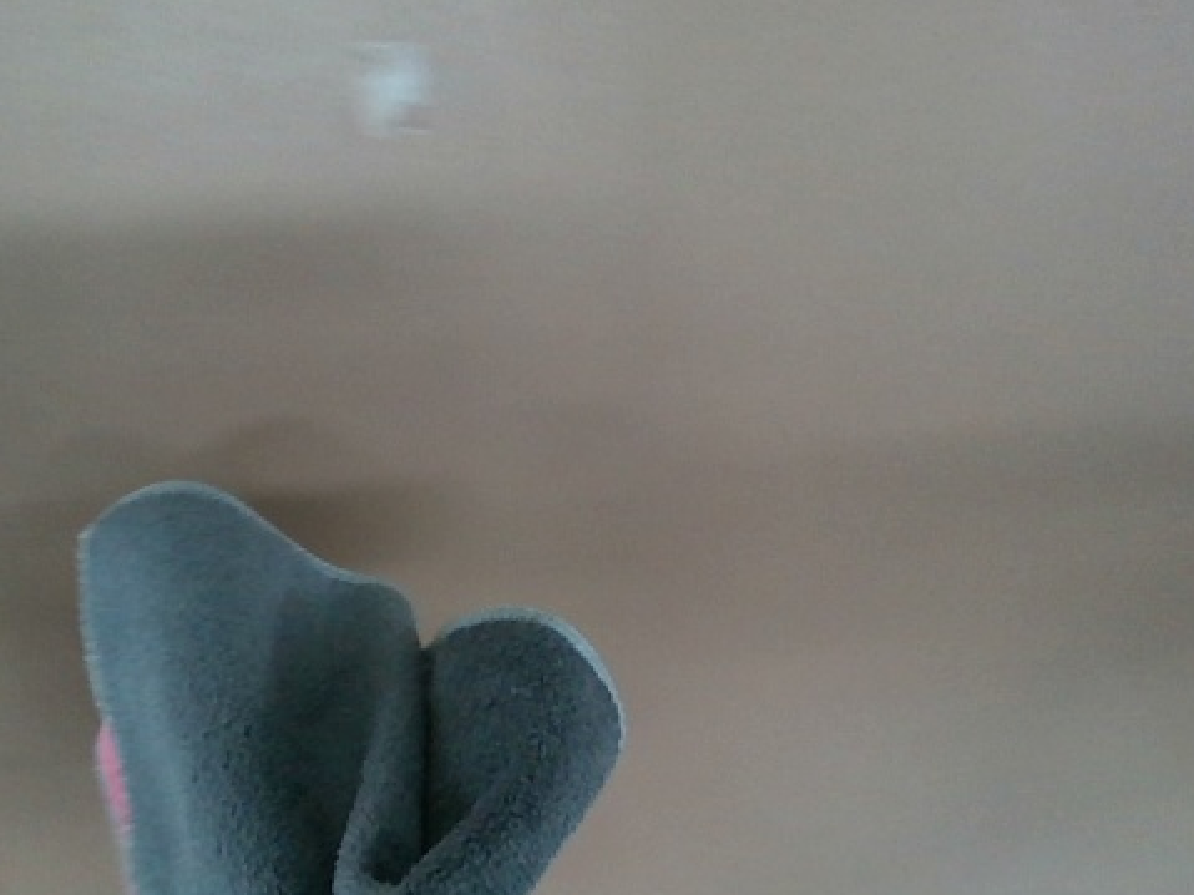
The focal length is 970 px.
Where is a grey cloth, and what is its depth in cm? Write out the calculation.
Location: (322, 764)
Endpoints: (126, 784), (617, 701)
Apparent size = √((617 - 126)² + (784 - 701)²) = 498 px
Real size ≈ 9.7 cm
Depth = focal length · real size / apparent size = 970 · 9.7 / 498 = 18.9 cm
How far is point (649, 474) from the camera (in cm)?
44.5
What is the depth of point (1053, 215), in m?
0.43
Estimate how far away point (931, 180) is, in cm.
41.1
